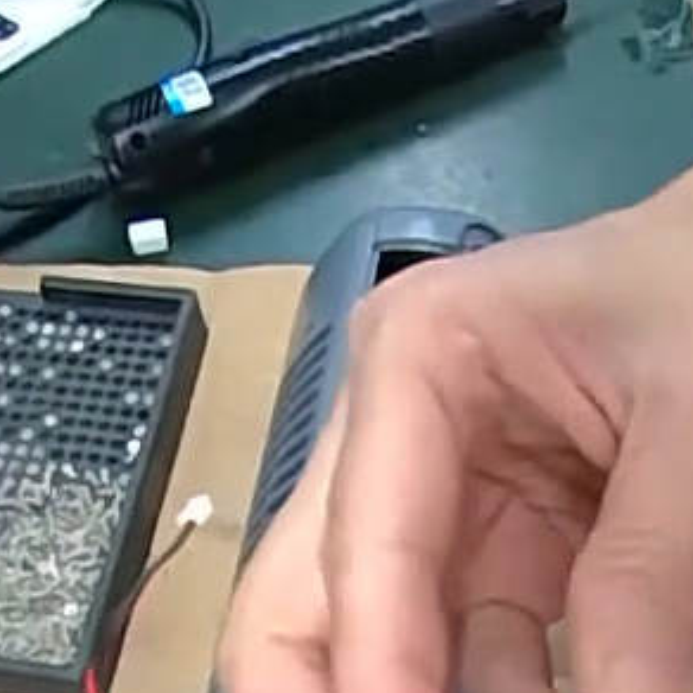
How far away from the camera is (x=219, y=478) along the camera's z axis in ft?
1.38

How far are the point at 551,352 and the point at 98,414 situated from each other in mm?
239

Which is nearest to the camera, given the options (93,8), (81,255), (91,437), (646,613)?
(646,613)

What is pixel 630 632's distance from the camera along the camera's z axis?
20.0 cm

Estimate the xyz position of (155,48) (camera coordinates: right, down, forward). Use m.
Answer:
(-0.086, -0.133, 0.582)

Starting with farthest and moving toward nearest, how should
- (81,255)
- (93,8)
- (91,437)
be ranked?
(93,8), (81,255), (91,437)

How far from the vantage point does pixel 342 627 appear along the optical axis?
18.7cm

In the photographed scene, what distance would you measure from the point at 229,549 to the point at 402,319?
21.4 cm

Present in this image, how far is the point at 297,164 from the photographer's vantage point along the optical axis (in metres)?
0.51

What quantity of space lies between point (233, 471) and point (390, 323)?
0.22m

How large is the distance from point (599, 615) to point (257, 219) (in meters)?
0.32

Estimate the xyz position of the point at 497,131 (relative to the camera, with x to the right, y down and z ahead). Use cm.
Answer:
(5.9, -8.4, 51.4)

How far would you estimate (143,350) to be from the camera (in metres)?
0.44

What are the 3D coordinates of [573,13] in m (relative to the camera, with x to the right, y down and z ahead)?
(0.096, -0.141, 0.552)

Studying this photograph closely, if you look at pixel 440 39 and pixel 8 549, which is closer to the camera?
pixel 8 549

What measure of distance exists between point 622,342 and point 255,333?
0.26 meters

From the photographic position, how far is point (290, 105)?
50.2 cm

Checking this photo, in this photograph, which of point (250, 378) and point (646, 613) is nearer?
point (646, 613)

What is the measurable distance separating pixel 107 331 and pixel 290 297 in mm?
64

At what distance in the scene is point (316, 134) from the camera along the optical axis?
50.9cm

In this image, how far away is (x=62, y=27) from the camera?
0.58 metres

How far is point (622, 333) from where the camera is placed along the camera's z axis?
215mm
